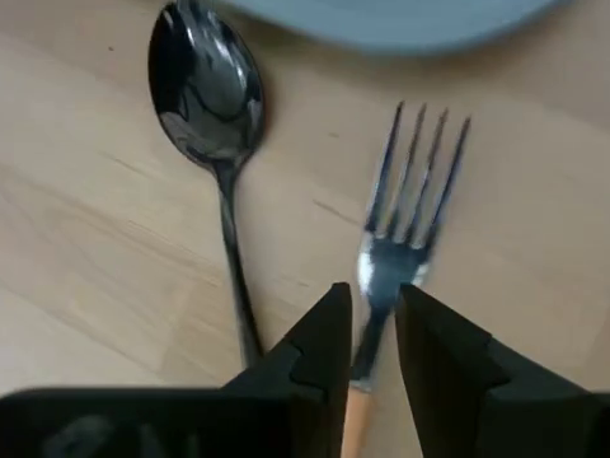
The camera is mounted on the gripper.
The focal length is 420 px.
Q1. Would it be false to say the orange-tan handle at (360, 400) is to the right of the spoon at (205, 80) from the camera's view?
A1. No.

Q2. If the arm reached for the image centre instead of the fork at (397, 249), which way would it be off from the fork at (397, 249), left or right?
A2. Left.

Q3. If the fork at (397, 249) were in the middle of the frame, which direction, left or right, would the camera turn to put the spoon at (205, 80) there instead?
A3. Left.

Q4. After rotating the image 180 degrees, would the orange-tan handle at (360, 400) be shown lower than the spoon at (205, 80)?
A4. No.

